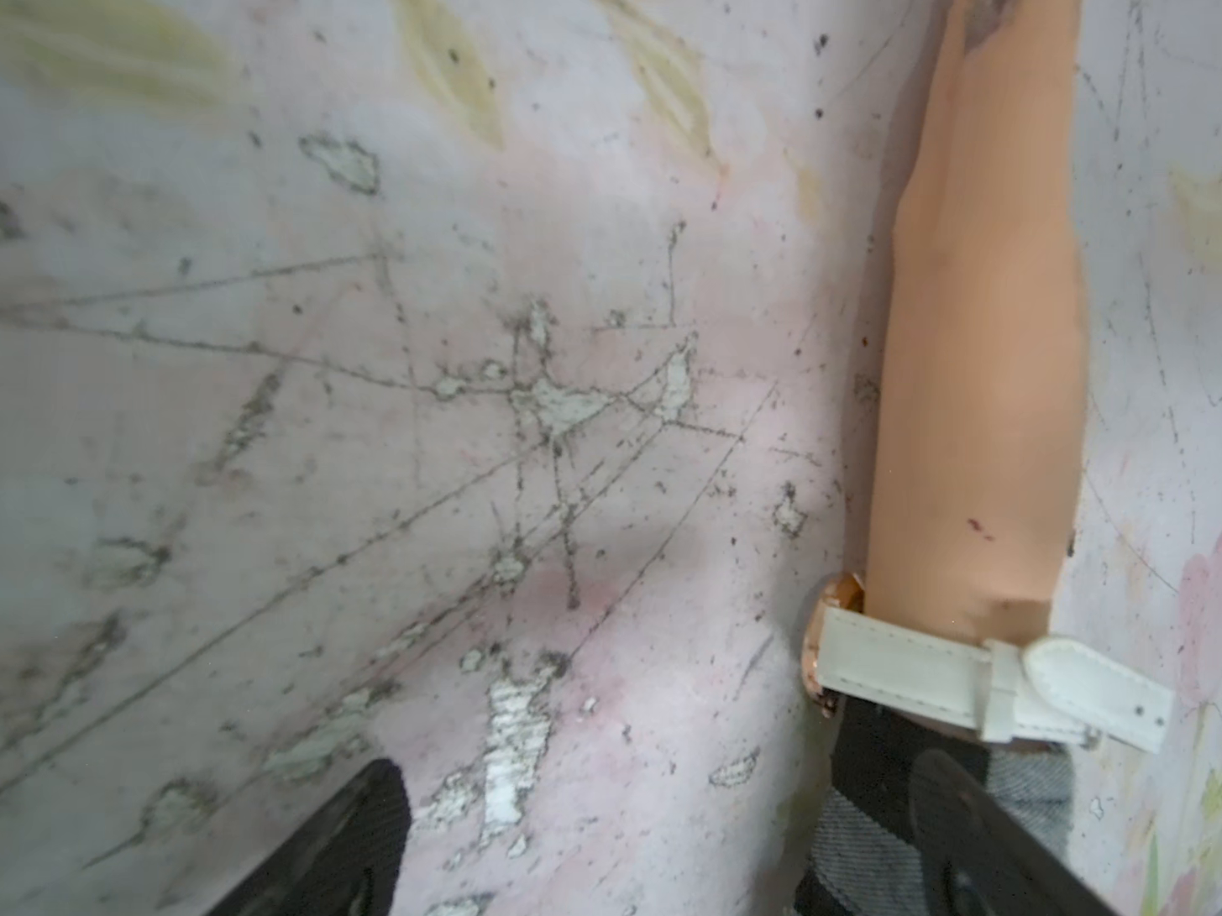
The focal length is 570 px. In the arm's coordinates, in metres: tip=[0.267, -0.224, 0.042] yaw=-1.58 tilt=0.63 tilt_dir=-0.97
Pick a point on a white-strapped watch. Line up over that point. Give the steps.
White-strapped watch: pixel (1047, 691)
Spot straight below the gripper: (588, 709)
Offset right in the image: about 0.068 m
Offset up in the image: about 0.011 m
Image right, in the arm's axes = (cos(yaw), sin(yaw)) = (cos(-1.58), sin(-1.58)) = (-0.009, -1.000)
Image up, in the arm's axes = (-sin(yaw), cos(yaw)) = (1.000, -0.009)
Move = offset right * image right + offset up * image up = 0.068 * (-0.009, -1.000) + 0.011 * (1.000, -0.009) = (0.010, -0.068) m
New position = tip + move = (0.267, -0.224) + (0.010, -0.068) = (0.277, -0.292) m
Distance to move = sqrt(0.010^2 + (-0.068)^2) = 0.069 m
Already lined up (within 0.02 m)? 0.069 >= 0.02, so no
